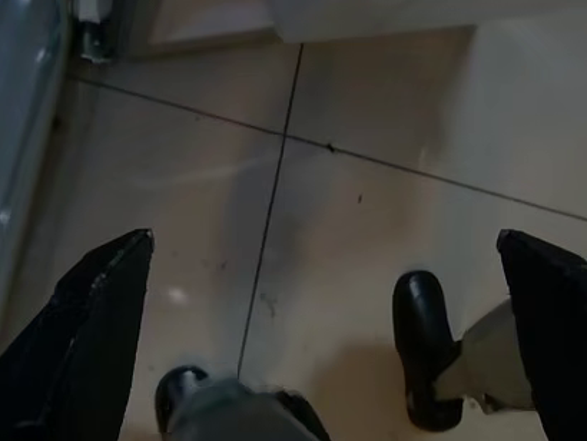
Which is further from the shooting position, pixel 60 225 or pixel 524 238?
pixel 60 225

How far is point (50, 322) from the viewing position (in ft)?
0.260

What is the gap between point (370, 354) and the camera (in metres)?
0.702

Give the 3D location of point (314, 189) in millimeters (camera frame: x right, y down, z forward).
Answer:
(24, -37, 690)

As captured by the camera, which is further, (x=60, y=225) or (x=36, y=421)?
(x=60, y=225)

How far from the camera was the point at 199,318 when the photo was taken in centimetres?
65.0

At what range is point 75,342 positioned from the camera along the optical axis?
77mm

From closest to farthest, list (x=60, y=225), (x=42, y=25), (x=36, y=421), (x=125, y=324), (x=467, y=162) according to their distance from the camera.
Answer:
(x=36, y=421) → (x=125, y=324) → (x=42, y=25) → (x=60, y=225) → (x=467, y=162)

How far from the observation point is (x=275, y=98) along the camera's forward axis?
68.0 centimetres

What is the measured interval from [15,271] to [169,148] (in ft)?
0.660

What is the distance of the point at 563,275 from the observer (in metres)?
0.089

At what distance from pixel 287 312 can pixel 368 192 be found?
0.173 meters

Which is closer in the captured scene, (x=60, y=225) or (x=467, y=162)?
(x=60, y=225)

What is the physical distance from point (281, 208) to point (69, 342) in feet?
1.981

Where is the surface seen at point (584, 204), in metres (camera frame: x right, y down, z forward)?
(0.395, -0.023, 0.793)

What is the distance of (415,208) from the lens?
2.379ft

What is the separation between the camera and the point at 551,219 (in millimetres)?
777

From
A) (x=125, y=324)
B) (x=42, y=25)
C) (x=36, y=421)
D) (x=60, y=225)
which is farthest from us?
(x=60, y=225)

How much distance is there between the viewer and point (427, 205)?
0.730m

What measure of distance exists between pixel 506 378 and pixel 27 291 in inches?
18.02

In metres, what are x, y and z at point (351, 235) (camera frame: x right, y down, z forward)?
(0.069, 0.017, 0.701)

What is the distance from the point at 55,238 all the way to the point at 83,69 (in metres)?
0.181

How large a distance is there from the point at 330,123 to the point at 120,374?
2.043 feet
